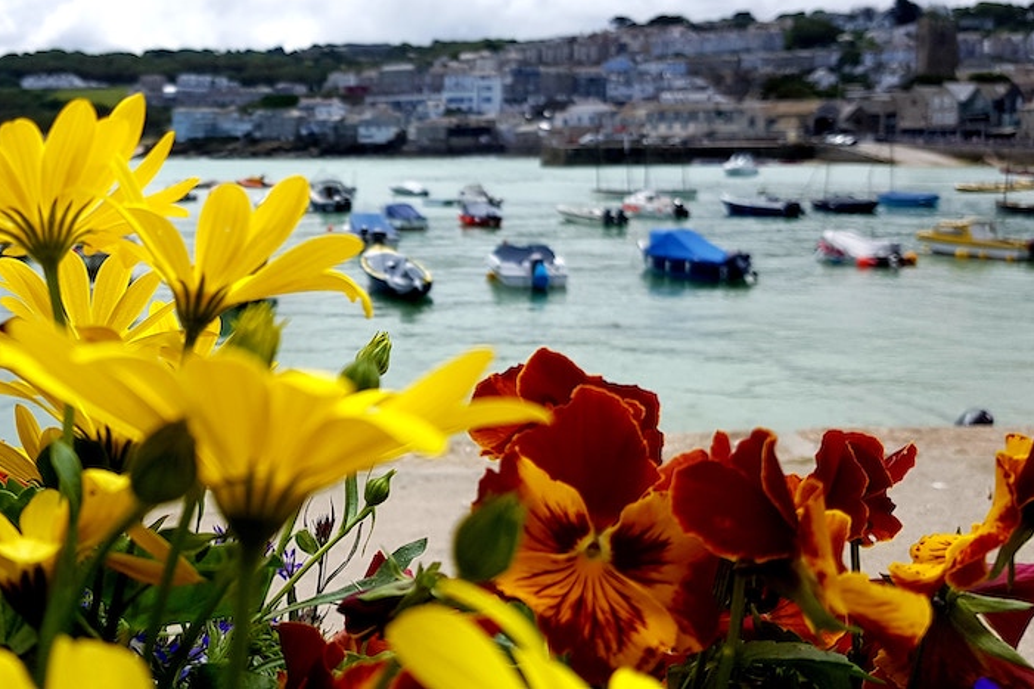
**Is it the yellow daisy flower at (31, 179) or the yellow flower in background at (12, 540) that's farther from the camera? Answer in a sentence.**
The yellow daisy flower, it's more distant.

**How far back is point (685, 584) relative to point (27, 577), as seen by the camera, in cm? Tell me briefly.**
6.0 centimeters.

**How far off is the red flower at (602, 540) from whoever took this picture, in cm? Tell me briefly.**
Depth: 37.0 centimeters.

